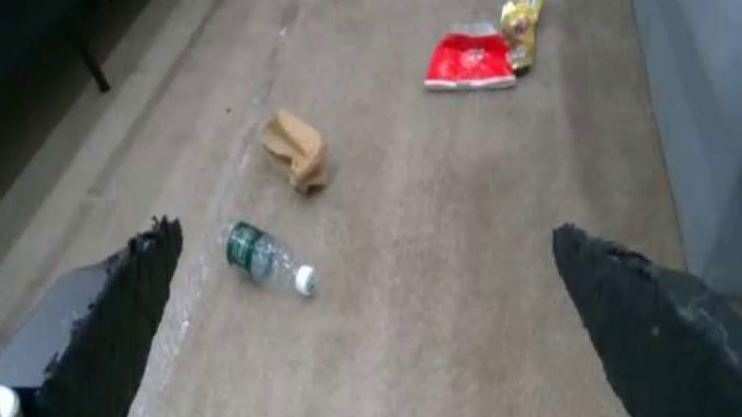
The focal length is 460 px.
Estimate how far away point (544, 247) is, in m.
0.65
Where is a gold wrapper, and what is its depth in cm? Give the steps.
Position in the image: (519, 11)
Opposite edges: (500, 24), (535, 30)
Size in pixels = sqrt((535 - 500)^2 + (30 - 24)^2) = 36 px
True size: about 6.9 cm
Distance from the camera = focal length * true size / size in pixels = 460 * 6.9 / 36 = 88.2 cm
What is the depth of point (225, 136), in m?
1.01
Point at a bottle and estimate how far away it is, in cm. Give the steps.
Position in the image: (251, 250)
Opposite edges: (228, 233), (311, 294)
Size in pixels = sqrt((311 - 228)^2 + (294 - 233)^2) = 103 px
True size: about 15.5 cm
Distance from the camera = focal length * true size / size in pixels = 460 * 15.5 / 103 = 69.2 cm
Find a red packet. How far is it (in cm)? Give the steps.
Position in the image: (469, 60)
Opposite edges: (431, 58), (508, 55)
Size in pixels = sqrt((508 - 431)^2 + (58 - 55)^2) = 77 px
True size: about 14.4 cm
Distance from the camera = focal length * true size / size in pixels = 460 * 14.4 / 77 = 86.0 cm
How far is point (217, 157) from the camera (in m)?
0.98
